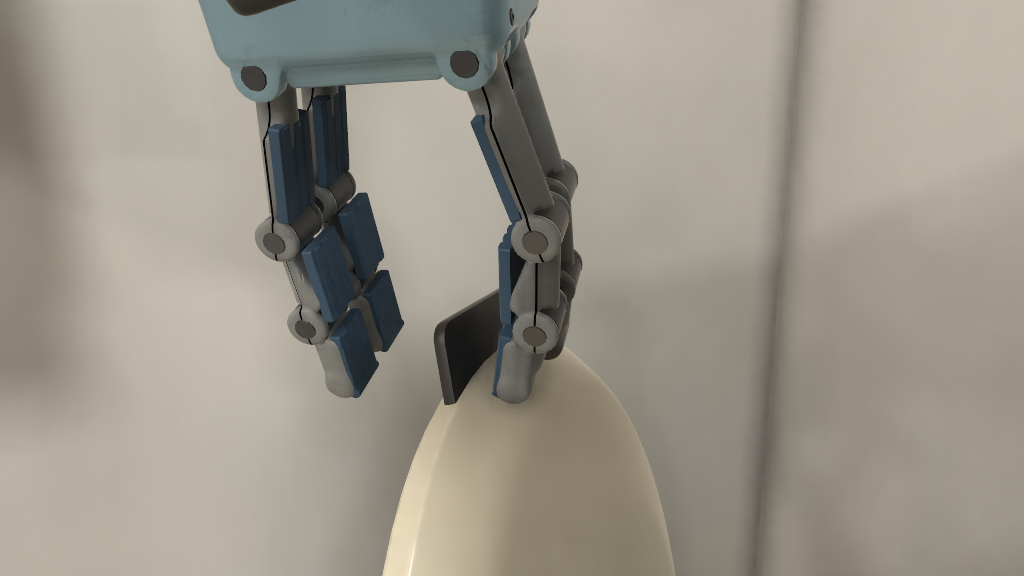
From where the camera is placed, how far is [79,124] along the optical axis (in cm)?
40.3

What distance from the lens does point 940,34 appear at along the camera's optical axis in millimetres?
573

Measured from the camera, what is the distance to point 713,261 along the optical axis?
27.14 inches

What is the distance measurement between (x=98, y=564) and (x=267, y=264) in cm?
22.4

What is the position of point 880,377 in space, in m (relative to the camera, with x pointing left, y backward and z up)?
(-0.349, -0.658, -0.085)

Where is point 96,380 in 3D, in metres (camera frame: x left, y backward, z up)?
(0.259, -0.434, -0.058)

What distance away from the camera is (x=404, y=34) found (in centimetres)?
17.6

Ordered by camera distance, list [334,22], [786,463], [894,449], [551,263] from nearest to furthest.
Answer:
[334,22]
[551,263]
[894,449]
[786,463]

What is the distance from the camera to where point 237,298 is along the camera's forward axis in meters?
0.467

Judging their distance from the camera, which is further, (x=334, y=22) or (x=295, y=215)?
(x=295, y=215)

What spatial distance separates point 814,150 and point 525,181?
582 millimetres

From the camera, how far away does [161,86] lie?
420 mm

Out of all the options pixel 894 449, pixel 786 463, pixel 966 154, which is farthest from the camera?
pixel 786 463

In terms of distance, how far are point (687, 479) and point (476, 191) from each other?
399 mm

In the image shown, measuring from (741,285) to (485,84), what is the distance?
1.922ft

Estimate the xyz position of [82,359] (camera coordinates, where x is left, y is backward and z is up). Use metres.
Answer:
(0.264, -0.428, -0.044)

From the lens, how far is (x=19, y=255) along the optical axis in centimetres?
40.1

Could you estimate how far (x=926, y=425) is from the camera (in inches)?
24.64

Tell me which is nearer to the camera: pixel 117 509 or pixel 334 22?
pixel 334 22

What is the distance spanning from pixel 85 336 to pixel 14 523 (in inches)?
4.84

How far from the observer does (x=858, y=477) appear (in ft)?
2.272

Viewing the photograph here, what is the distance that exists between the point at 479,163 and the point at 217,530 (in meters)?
0.327
